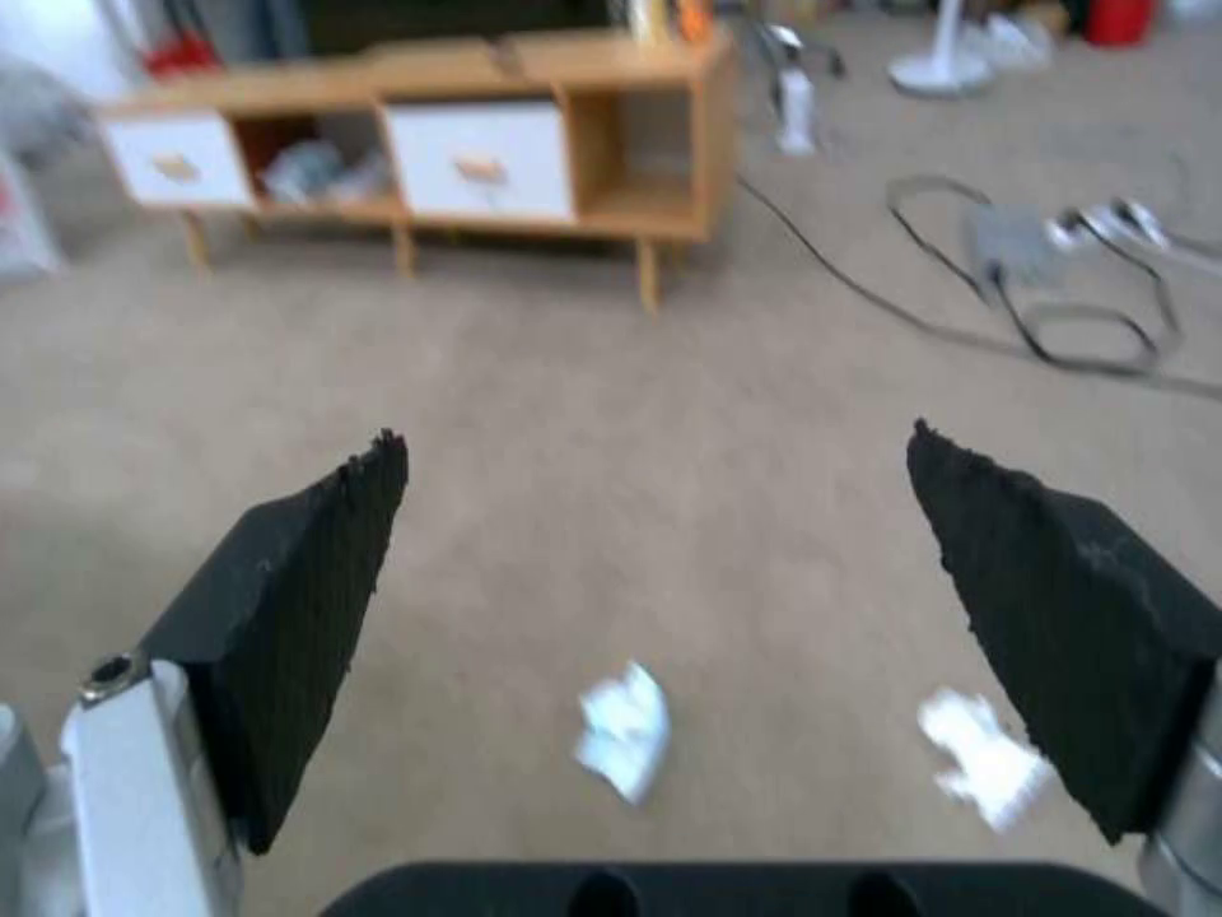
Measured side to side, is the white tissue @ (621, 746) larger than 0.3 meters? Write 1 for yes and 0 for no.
0
